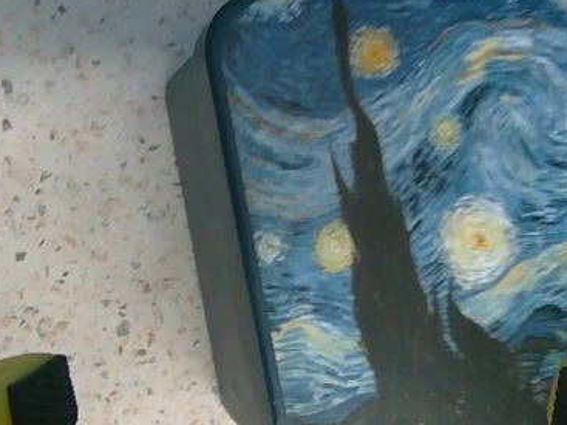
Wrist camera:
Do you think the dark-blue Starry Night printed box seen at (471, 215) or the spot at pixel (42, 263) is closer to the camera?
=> the dark-blue Starry Night printed box seen at (471, 215)
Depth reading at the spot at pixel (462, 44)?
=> 0.151 m
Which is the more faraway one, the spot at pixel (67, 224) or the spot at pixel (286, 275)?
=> the spot at pixel (67, 224)
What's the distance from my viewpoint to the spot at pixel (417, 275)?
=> 0.148 m
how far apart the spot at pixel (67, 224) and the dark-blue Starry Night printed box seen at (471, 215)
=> 0.122 m
